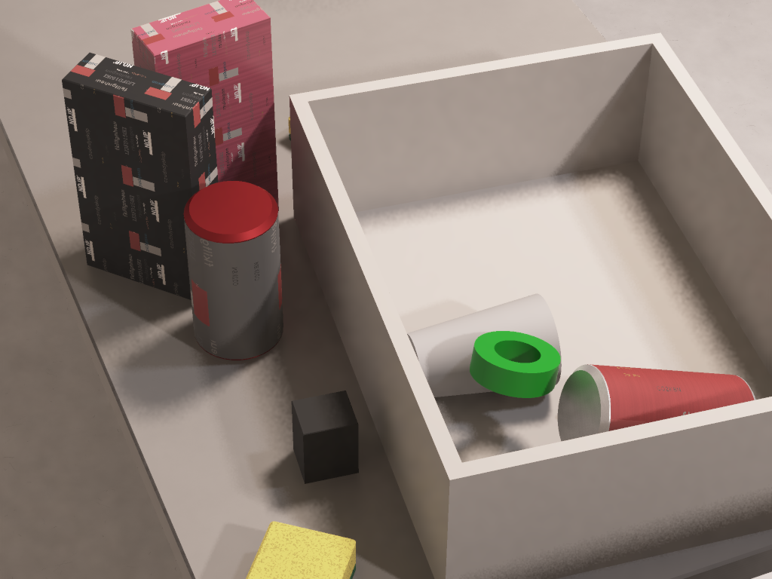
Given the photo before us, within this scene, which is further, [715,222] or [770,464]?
[715,222]

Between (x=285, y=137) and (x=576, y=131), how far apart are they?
0.245m

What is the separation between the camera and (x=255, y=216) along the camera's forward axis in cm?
130.4

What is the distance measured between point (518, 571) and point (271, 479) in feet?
0.621

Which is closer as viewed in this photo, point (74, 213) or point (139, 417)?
point (139, 417)

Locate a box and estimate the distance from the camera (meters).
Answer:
(138, 166), 1.351 meters

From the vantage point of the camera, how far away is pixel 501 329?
130.5 cm

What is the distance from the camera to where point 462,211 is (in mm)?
1494

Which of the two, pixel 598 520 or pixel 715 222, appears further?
pixel 715 222

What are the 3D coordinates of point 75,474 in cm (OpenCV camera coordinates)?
(-35.4, 21.1, 213.8)

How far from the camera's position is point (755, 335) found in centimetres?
137.3

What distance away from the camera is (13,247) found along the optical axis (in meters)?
2.425

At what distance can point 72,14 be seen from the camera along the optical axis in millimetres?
1698

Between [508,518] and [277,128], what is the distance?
520 millimetres

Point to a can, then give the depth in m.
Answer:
[234,269], 1.307 m

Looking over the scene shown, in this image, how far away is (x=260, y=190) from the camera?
132.5cm

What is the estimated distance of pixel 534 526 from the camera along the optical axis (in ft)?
3.879

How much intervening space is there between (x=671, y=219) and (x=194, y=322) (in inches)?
15.45

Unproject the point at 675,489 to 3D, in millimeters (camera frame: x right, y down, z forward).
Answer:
(184, 128, 1198)
